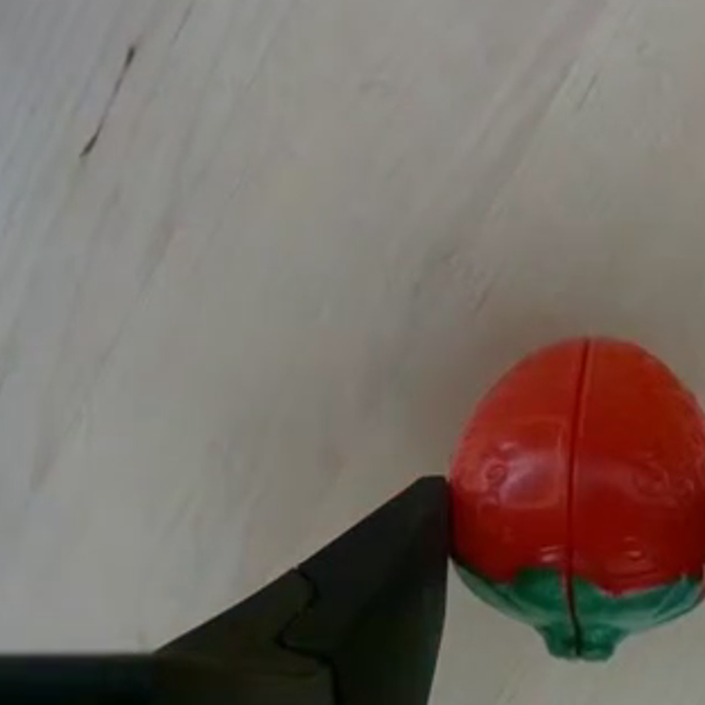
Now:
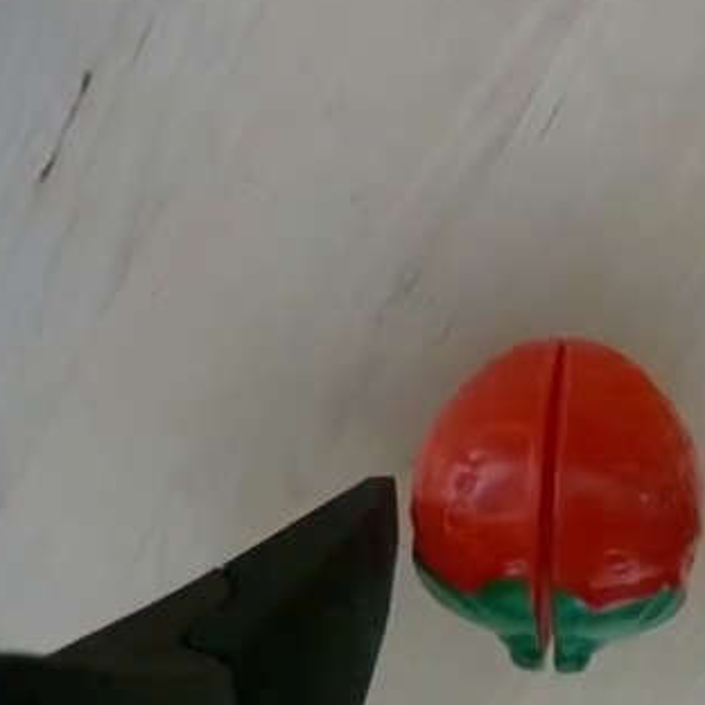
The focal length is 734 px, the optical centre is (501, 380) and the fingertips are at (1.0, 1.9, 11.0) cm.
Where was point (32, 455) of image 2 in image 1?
[74, 429]
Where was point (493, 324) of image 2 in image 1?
[526, 301]
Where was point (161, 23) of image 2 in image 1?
out of view
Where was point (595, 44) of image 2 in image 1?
[632, 17]
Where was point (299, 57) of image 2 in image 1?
[339, 30]
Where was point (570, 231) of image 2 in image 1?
[604, 202]
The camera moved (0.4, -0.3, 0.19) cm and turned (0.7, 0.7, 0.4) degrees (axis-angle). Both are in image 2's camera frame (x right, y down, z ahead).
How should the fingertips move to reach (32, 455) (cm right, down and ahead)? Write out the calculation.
Same point in image 1: (74, 429)
Lens distortion: small
With the camera's turn undone = (74, 429) rotated by (-0.7, -0.7, -0.4) degrees = (62, 441)
Parallax in x = 62 - 32 = 30 px
Pixels from centre = 62 - 501 = -439 px
Depth = (focal length × move right - pixels from centre × move ahead) / parallax = (734 × 0.4 - (-439) × 0.19) / 30 = (293.6 - (-83.41)) / 30 = 377.01 / 30 = 12.6 cm
Right of the camera = (x - centre x) × depth / focal length = (32 - 501) × 12.6 / 734 = -8.1 cm
Down from the camera = (y - centre y) × depth / focal length = (455 - 380) × 12.6 / 734 = 1.3 cm
From the fingertips = (right, down, depth) - fingertips = (-8.1, 1.3, 12.6) - (1.0, 1.9, 11.0) = (-9.1, -0.6, 1.6) cm
Between the fingers? no
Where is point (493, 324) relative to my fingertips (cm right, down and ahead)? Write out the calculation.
Same point in image 1: (526, 301)
Lens distortion: small
With the camera's turn undone = (526, 301) rotated by (-0.7, -0.7, -0.4) degrees = (516, 310)
Parallax in x = 516 - 493 = 23 px
Pixels from centre = 516 - 501 = 15 px
Depth = (focal length × move right - pixels from centre × move ahead) / parallax = (734 × 0.4 - 15 × 0.19) / 23 = (293.6 - 2.85) / 23 = 290.75 / 23 = 12.6 cm
Right of the camera = (x - centre x) × depth / focal length = (493 - 501) × 12.6 / 734 = -0.1 cm
Down from the camera = (y - centre y) × depth / focal length = (324 - 380) × 12.6 / 734 = -1.0 cm
From the fingertips = (right, down, depth) - fingertips = (-0.1, -1.0, 12.6) - (1.0, 1.9, 11.0) = (-1.1, -2.9, 1.6) cm
Between the fingers? no
